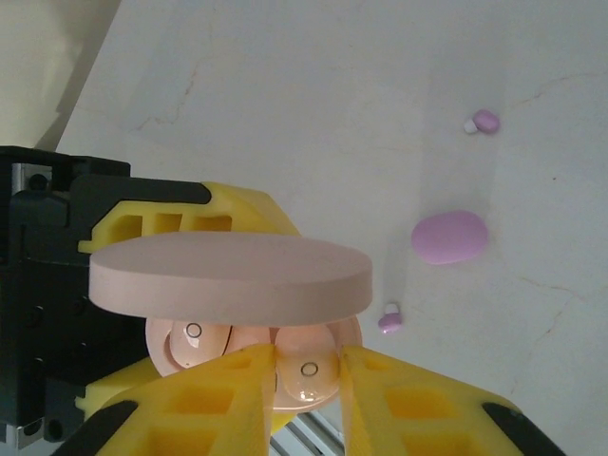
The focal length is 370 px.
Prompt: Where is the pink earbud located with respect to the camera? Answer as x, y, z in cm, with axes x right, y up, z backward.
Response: (0.2, -3.5, -8.8)

